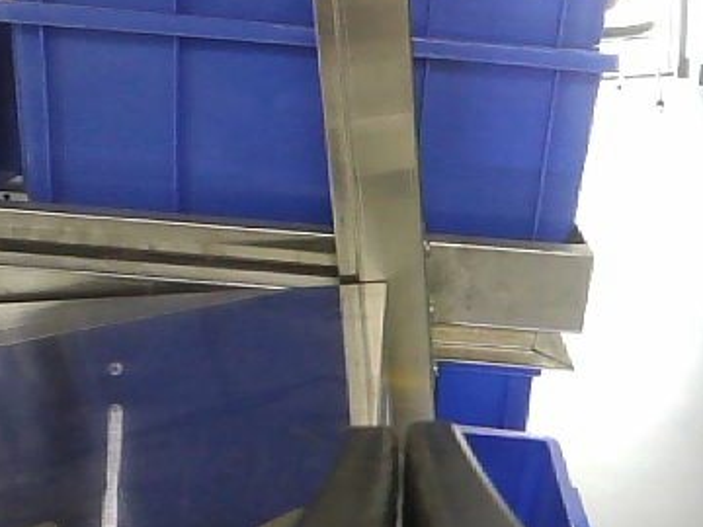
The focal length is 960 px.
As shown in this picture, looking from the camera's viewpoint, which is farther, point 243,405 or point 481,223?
point 481,223

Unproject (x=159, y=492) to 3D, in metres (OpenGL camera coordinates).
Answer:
(-0.090, -0.108, -0.460)

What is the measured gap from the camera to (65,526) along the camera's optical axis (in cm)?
43.9

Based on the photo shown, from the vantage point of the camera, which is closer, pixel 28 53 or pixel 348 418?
pixel 348 418

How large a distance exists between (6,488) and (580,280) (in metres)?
0.45

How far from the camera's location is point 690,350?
2.37m

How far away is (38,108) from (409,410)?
373 millimetres

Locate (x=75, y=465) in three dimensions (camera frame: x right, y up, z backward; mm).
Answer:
(-136, -100, -488)

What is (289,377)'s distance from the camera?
0.56m

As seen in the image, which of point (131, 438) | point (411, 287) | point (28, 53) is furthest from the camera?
point (28, 53)

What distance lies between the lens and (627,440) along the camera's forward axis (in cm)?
202.2

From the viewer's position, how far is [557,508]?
118.3 cm

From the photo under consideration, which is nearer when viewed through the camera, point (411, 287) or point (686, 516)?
point (411, 287)

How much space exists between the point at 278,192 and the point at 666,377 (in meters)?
1.72

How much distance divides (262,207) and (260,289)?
0.276ft

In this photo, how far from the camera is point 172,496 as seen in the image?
0.46m

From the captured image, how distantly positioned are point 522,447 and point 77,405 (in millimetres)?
844

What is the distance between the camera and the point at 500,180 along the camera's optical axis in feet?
2.53

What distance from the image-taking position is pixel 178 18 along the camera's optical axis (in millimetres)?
724

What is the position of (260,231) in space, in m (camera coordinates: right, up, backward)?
(-0.069, 0.024, -0.743)

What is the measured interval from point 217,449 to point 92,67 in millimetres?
383

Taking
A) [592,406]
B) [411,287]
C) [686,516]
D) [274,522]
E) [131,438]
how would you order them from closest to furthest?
1. [274,522]
2. [131,438]
3. [411,287]
4. [686,516]
5. [592,406]

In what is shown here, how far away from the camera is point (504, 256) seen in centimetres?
74.7
